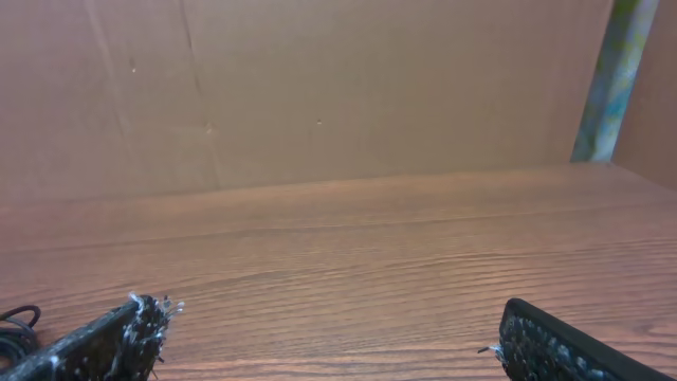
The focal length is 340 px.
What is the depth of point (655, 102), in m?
0.554
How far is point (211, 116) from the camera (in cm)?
58.6
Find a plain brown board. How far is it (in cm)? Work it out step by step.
Location: (361, 89)
Opposite edges: (205, 93), (586, 93)
Apparent size = 586 - 205 = 381 px
Real size ≈ 65.9 cm
Depth = focal length · real size / apparent size = 340 · 65.9 / 381 = 58.8 cm
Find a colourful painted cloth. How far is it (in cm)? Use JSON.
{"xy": [619, 83], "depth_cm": 59.3}
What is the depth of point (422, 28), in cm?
54.2
